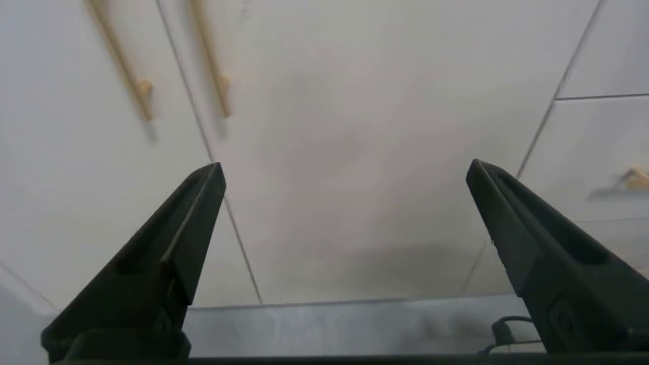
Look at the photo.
The spot at (545, 130) lies at roughly 39.5 centimetres from the camera.
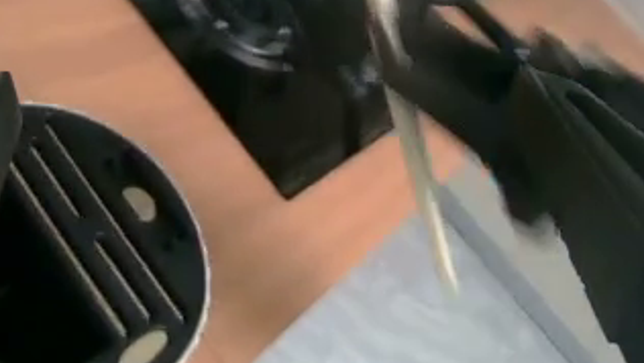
The spot at (241, 174) lies at roughly 65.8 centimetres from the camera.
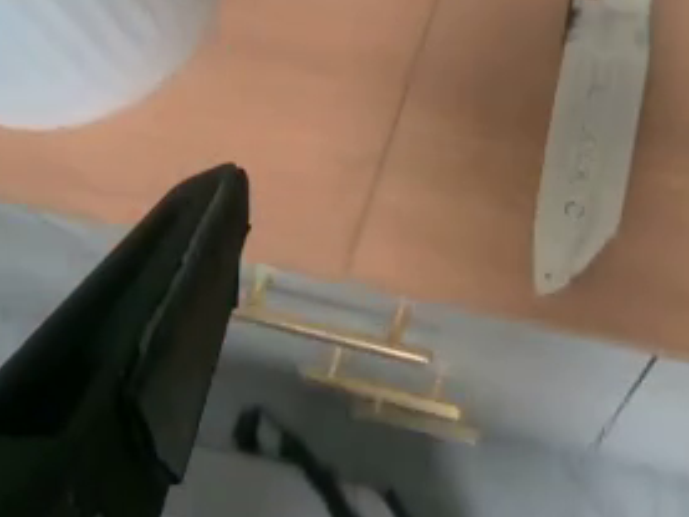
The spot at (344, 167) lies at roughly 41.5 centimetres from the camera.
